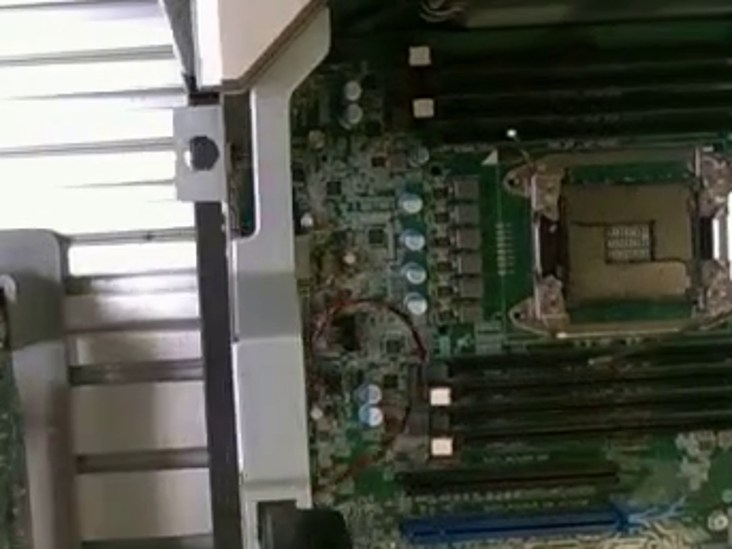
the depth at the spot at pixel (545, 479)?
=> 14.4 in
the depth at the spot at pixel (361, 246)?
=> 13.9 in
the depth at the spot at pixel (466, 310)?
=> 14.1 in
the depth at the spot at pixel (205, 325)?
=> 13.7 in
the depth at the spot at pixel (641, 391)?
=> 14.6 in
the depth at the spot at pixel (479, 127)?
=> 14.1 in
